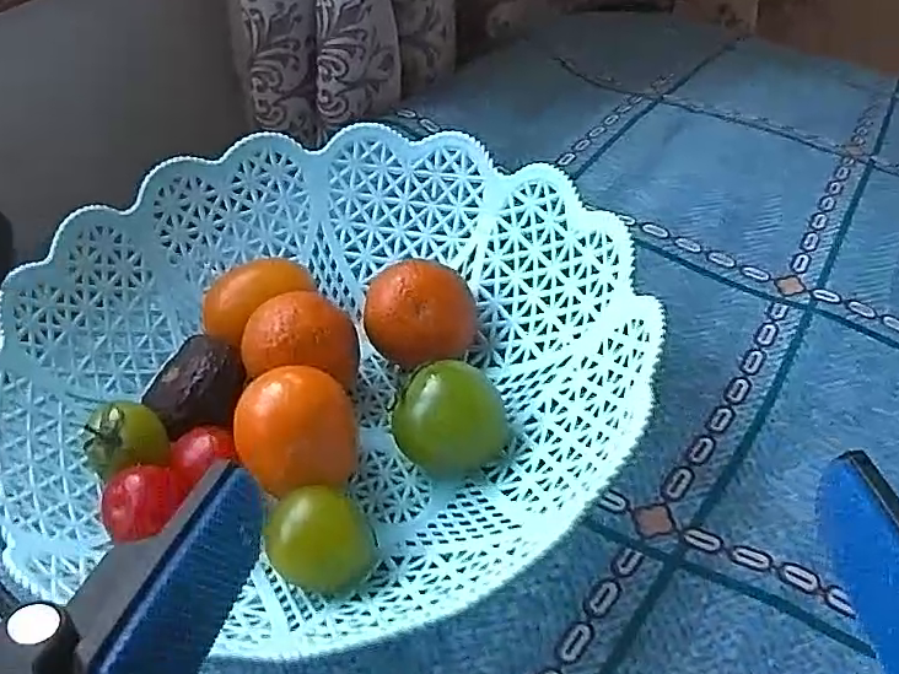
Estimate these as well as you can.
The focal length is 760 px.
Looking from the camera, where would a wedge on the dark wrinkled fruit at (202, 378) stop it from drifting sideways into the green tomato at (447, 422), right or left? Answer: right
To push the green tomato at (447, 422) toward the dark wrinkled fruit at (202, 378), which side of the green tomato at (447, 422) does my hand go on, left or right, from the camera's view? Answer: right
